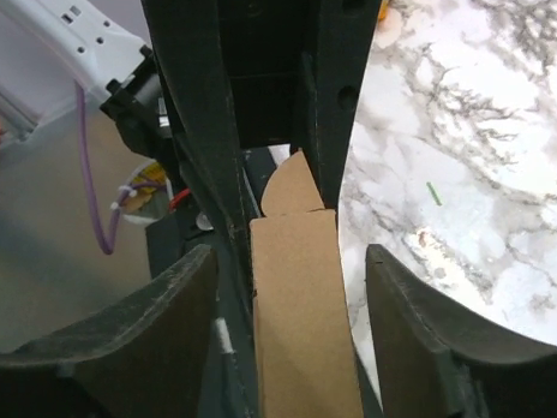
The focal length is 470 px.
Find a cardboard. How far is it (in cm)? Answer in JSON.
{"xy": [310, 398], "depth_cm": 12.7}
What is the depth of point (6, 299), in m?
0.533
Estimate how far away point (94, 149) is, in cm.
64.7
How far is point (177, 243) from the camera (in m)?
0.495
